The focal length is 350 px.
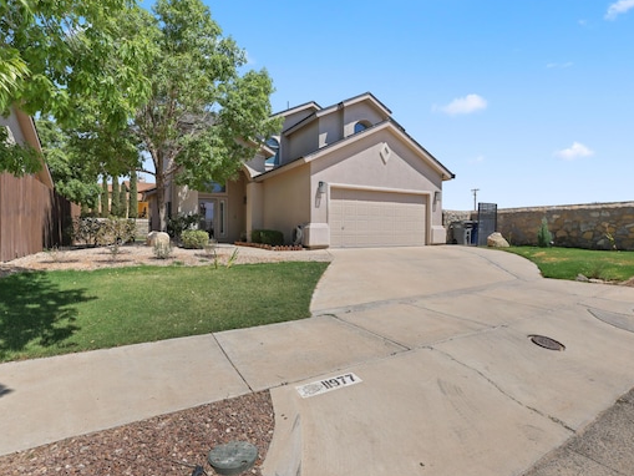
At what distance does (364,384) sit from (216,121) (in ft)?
46.2

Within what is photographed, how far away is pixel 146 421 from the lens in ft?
9.59

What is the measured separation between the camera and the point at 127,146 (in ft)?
42.3

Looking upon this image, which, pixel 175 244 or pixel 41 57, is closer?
pixel 41 57

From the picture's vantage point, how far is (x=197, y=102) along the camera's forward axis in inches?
556

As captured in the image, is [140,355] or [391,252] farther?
[391,252]

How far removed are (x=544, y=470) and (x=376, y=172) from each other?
14.7 m

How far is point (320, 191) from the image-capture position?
49.0 ft

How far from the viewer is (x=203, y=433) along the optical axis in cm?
278

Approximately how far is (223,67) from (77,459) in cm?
1460

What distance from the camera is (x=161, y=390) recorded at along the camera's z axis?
11.3 feet

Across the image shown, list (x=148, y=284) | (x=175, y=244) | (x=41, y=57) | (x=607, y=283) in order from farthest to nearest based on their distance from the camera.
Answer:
(x=175, y=244) → (x=607, y=283) → (x=148, y=284) → (x=41, y=57)

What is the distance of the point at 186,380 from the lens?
366 centimetres

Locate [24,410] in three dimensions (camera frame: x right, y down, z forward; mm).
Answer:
(-2484, 1469, 3056)

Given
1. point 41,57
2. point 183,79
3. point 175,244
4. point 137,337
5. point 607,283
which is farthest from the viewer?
point 175,244

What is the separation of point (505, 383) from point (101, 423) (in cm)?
403

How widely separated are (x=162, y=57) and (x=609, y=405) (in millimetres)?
14783

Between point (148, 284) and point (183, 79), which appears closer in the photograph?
point (148, 284)

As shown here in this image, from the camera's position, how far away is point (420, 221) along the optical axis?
17733 millimetres

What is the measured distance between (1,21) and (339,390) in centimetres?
627

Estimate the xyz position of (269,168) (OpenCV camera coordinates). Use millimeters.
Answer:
(-2606, -3839, 19968)

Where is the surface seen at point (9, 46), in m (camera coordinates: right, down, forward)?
(-3.37, -2.10, 4.06)

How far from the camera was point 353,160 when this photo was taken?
15868 mm
